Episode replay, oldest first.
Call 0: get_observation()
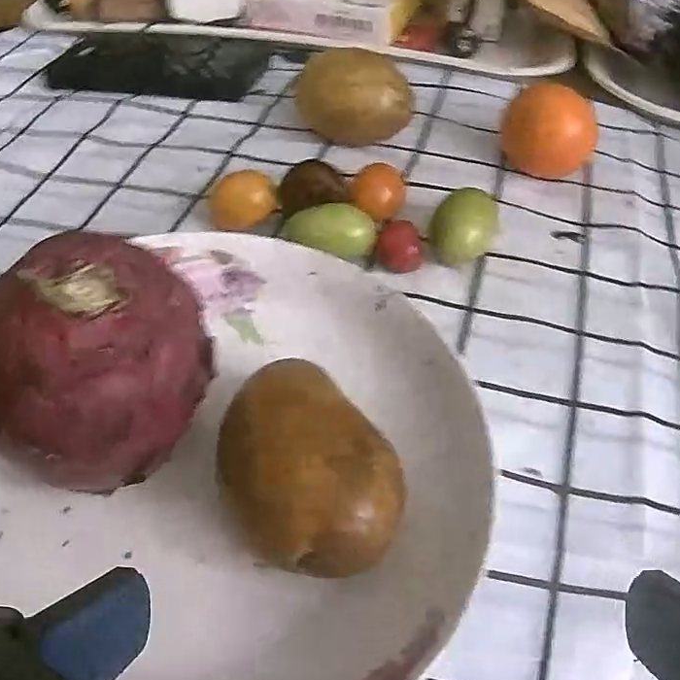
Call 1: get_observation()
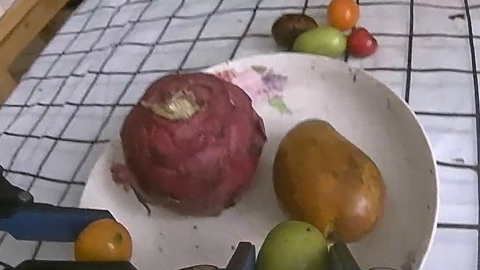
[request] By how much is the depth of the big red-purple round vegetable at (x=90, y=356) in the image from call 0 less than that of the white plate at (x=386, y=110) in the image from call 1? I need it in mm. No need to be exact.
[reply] 47 millimeters
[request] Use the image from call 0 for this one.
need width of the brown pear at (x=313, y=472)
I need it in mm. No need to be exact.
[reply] About 64 millimeters
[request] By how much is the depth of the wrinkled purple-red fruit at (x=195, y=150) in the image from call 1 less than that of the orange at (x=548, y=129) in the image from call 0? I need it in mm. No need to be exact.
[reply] 152 millimeters
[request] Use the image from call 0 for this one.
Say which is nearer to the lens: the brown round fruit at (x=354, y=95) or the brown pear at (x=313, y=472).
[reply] The brown pear
